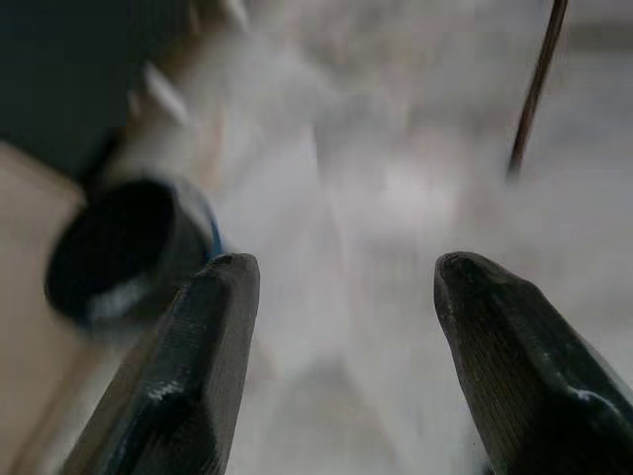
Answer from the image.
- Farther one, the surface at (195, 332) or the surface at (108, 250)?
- The surface at (108, 250).
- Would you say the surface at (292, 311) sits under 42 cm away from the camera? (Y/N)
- N.
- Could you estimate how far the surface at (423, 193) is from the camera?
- 80.3 cm.
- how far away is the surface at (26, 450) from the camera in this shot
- 84.3 cm.
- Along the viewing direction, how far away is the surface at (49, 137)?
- 84.6 cm.
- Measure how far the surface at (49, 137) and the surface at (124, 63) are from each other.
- 23.2 cm.
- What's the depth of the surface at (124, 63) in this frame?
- 91.1 cm.
